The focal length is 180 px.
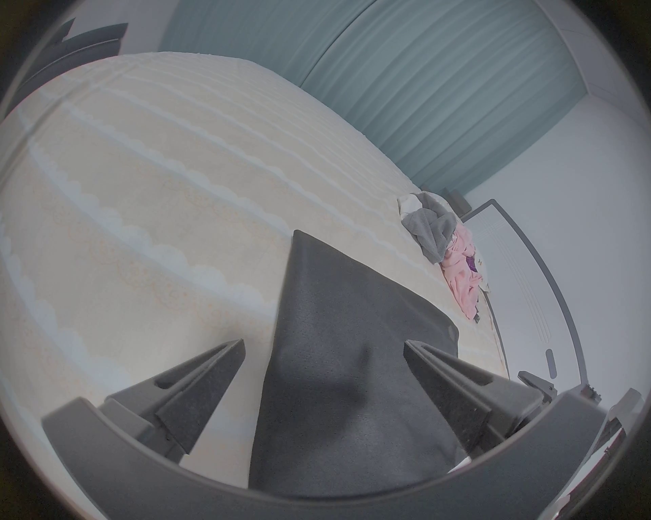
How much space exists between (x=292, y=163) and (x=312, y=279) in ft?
0.594

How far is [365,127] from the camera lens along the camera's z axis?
3.739 feet

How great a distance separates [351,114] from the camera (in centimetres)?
108.0

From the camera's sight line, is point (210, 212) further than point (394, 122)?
No

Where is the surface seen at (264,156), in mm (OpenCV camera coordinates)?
(-78, -134, 200)

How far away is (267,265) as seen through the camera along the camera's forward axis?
132 millimetres

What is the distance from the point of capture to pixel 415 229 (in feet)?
1.249

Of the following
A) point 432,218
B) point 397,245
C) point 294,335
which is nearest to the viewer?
point 294,335

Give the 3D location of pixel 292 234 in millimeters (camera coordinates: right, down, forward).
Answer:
(-31, -24, 164)

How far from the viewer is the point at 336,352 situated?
4.69 inches

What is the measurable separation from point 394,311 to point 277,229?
0.488 feet

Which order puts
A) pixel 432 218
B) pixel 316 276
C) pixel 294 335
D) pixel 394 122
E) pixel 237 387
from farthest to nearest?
pixel 394 122 → pixel 432 218 → pixel 316 276 → pixel 294 335 → pixel 237 387

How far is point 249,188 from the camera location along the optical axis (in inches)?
6.24

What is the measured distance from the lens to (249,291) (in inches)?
4.48

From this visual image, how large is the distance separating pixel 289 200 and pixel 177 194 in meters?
0.110

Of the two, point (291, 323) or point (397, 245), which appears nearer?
point (291, 323)

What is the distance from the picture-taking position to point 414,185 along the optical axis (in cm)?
105.0

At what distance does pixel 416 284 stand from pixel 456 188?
1.719 meters

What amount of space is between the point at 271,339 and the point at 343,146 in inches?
20.67

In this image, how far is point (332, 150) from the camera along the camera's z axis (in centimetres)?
36.8

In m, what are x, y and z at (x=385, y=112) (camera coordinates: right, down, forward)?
(0.450, -1.100, 1.030)

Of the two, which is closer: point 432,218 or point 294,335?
point 294,335

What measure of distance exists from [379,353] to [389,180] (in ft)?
1.923
